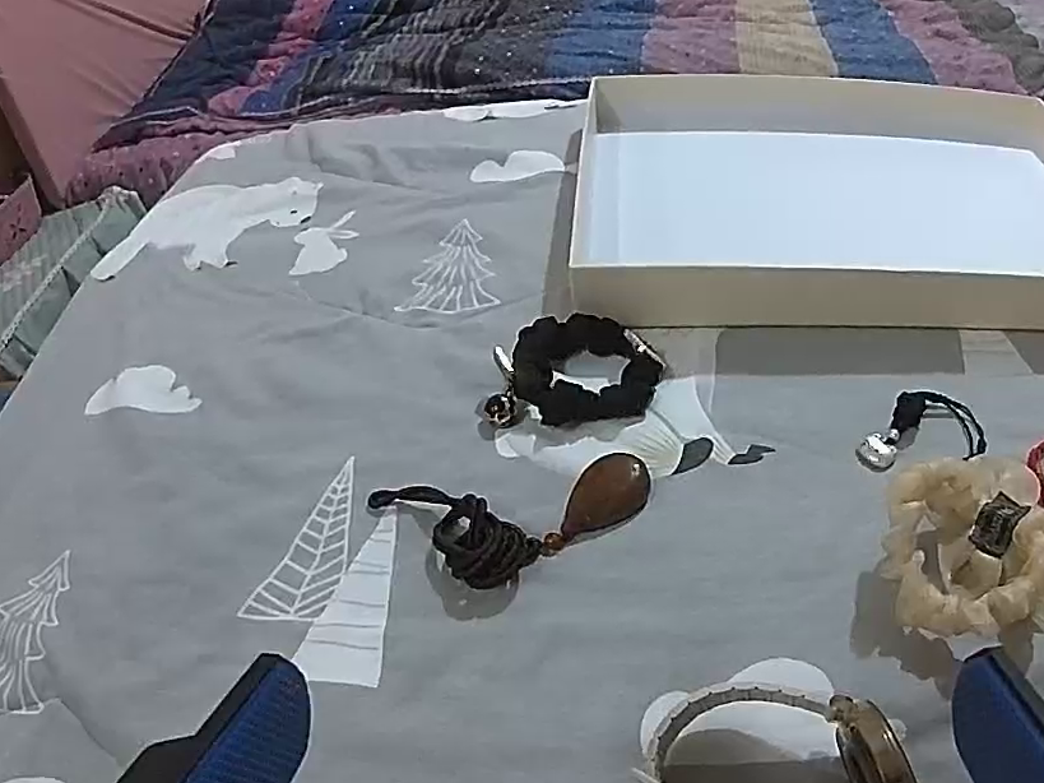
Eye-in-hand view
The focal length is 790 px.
1. In image coordinates where x increases rightward, what sign, positive or negative, does the horizontal displacement from the white-strap watch to the black scrunchie at <544, 343> have?
Negative
2. Would the white-strap watch lead if the black scrunchie at <544, 343> and the white-strap watch got reeled in toward the camera together?
Yes
3. If you faced the camera, which of your ears, right or left, would be farther from the cream scrunchie at <983, 597>?
Right
4. Is it false that the white-strap watch is closer to the camera than the black scrunchie at <544, 343>?
No
5. Is it wrong to say that the white-strap watch sits right of the black scrunchie at <544, 343> from the camera's point of view?
No
6. In top-left-origin pixel coordinates, is the y of the cream scrunchie at <983, 597> minus the y of the white-strap watch negative or positive?
Negative
